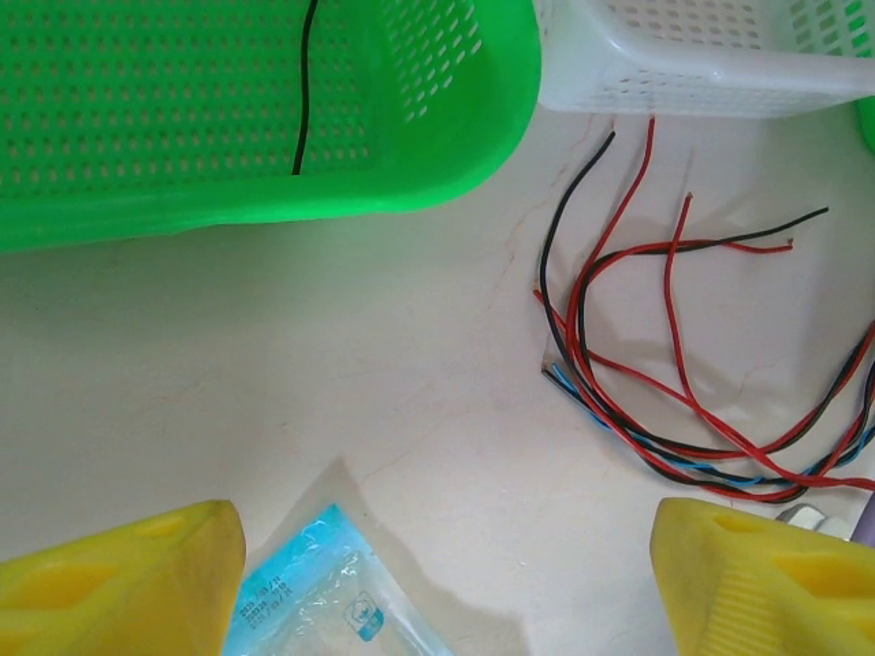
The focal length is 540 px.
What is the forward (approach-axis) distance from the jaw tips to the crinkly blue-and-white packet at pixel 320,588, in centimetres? 9.2
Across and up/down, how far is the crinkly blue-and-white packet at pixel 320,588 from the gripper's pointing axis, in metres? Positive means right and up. (-0.054, -0.133)
